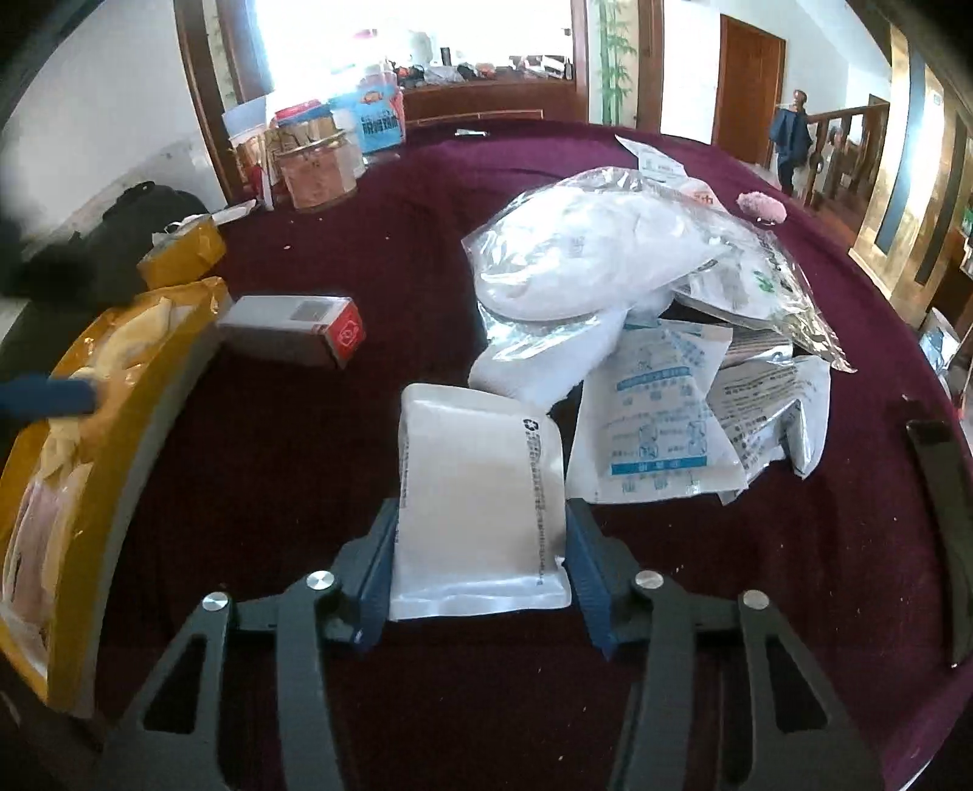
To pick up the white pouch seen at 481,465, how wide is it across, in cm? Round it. 5 centimetres.
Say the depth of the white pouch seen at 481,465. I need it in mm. 108 millimetres.
